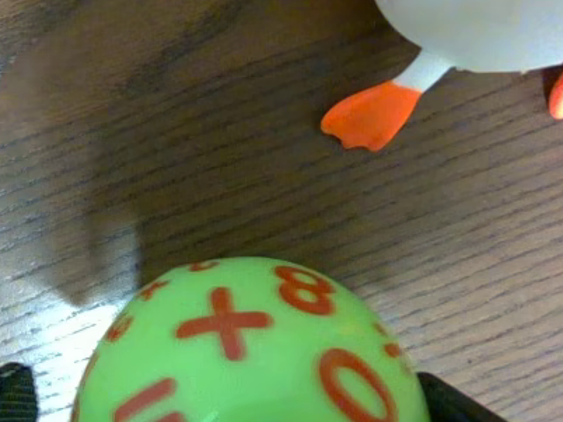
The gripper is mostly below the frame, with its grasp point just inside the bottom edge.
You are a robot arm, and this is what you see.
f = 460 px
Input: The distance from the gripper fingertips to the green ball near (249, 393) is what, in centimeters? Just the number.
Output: 4.0
